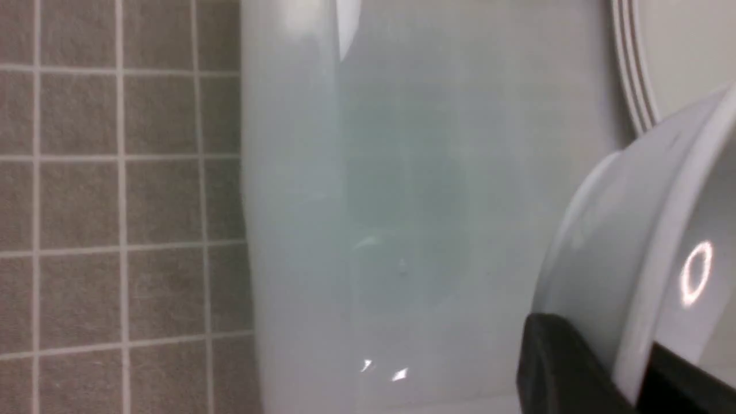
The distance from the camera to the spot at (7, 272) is twenty-five centimetres.
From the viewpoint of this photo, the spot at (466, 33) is thirty-three centimetres away.
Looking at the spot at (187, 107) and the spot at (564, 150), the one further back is the spot at (564, 150).
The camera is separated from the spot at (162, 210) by twenty-seven centimetres.
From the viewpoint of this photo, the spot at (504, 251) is thirty-one centimetres away.
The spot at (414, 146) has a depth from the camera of thirty-one centimetres.
